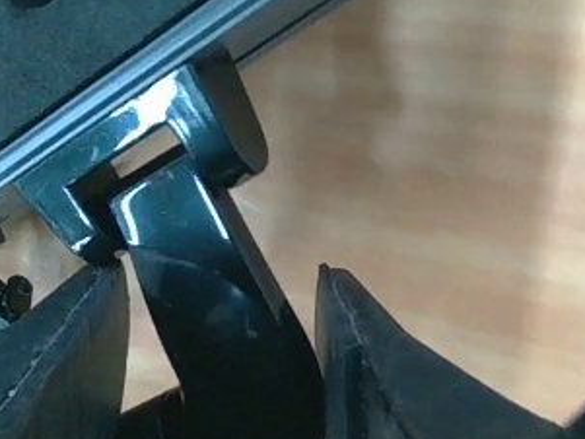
Distance from camera: which is greater, the spot at pixel (x=146, y=169) or the spot at pixel (x=414, y=294)? Use a full sentence.

Between the spot at pixel (x=146, y=169) and the spot at pixel (x=414, y=294), the more distant from the lens is the spot at pixel (x=414, y=294).

What is the depth value of the spot at pixel (x=372, y=434)? No need to be exact. Use a full sentence.

The z-distance from the camera to the spot at pixel (x=372, y=434) is 84 mm.

Say the depth of the spot at pixel (x=298, y=68). No need to be exact. Use a full sentence.

The spot at pixel (x=298, y=68) appears at a camera distance of 163 mm.

At what distance from the camera does the spot at pixel (x=197, y=241) appear? No need to be exact. Use a full sentence.

The spot at pixel (x=197, y=241) lies at roughly 122 mm from the camera.

Say which is more distant from the camera: the spot at pixel (x=269, y=375) or the spot at pixel (x=298, y=253). Use a full sentence.

Comparing how far the spot at pixel (x=269, y=375) and the spot at pixel (x=298, y=253) are from the camera, the farther is the spot at pixel (x=298, y=253).

Estimate the real-world distance between the spot at pixel (x=298, y=253) and the spot at pixel (x=197, y=241). No need to be exact. Use a full sentence.

distance from the spot at pixel (x=298, y=253) to the spot at pixel (x=197, y=241) is roughly 52 mm

